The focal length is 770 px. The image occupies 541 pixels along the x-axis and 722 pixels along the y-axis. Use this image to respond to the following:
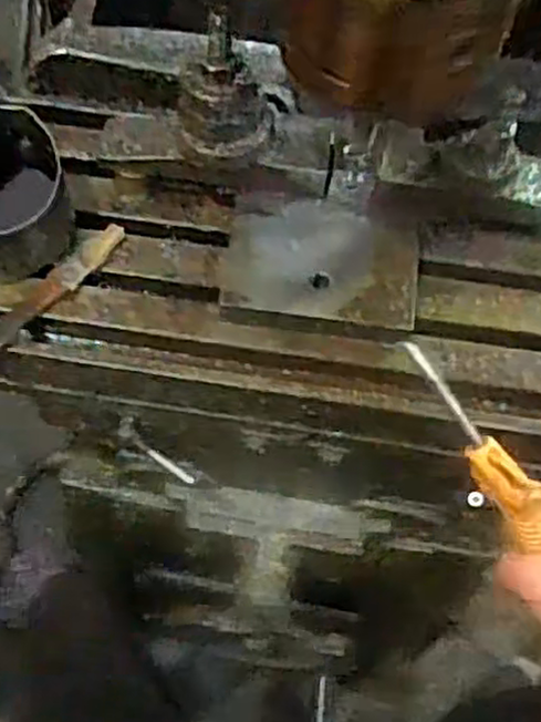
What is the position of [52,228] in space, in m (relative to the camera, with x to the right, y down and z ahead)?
(-0.154, -0.090, 0.538)

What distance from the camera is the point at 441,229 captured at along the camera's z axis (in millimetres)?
597

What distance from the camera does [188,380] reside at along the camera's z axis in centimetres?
51.8

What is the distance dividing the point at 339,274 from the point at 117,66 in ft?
0.88

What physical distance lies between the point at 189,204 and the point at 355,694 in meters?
0.81

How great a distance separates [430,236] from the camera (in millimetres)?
589

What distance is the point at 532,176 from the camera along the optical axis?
0.56 metres

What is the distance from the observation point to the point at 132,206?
1.895 feet

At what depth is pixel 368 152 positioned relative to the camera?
55.4cm

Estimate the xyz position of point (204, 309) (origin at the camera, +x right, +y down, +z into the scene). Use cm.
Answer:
(-5.0, -3.3, 54.7)

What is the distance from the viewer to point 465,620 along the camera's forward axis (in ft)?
3.64

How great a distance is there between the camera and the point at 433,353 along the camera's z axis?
21.24 inches

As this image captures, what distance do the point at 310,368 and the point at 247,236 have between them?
10.1cm

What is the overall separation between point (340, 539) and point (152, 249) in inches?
11.24

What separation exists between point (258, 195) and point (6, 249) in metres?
0.18

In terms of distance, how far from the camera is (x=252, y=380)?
20.23 inches

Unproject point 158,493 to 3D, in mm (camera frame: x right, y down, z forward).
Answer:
(-101, 119, 663)
